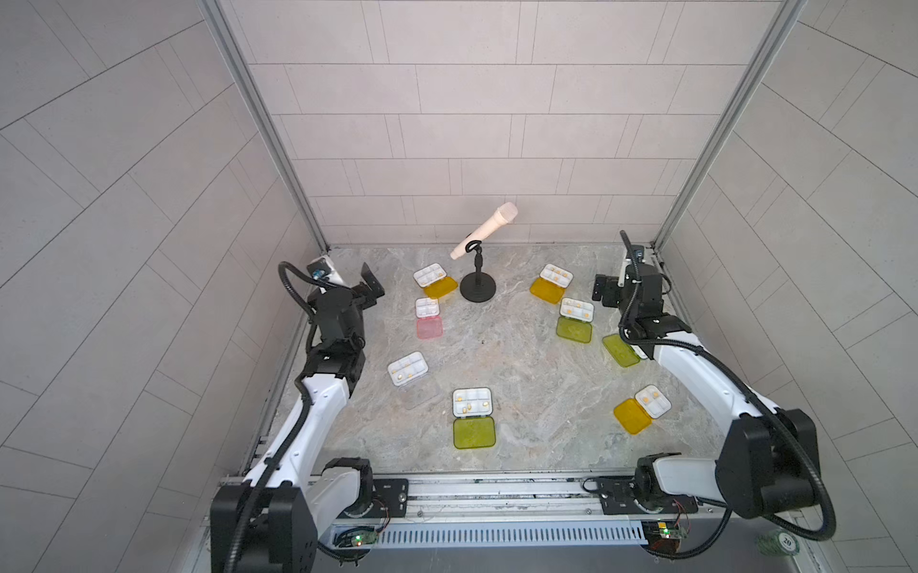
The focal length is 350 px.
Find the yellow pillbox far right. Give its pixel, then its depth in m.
(550, 285), 1.101 m
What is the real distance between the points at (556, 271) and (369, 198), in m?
0.641
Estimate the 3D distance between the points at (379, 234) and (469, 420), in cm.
70.4
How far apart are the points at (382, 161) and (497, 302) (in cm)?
53.7
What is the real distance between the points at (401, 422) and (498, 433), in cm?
23.2
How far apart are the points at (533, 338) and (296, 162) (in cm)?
84.5
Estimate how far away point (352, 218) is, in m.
1.184
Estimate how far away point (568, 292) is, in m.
1.104
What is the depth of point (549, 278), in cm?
113.1
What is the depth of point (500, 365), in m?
0.946
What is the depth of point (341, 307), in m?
0.573
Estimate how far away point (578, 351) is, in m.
0.972
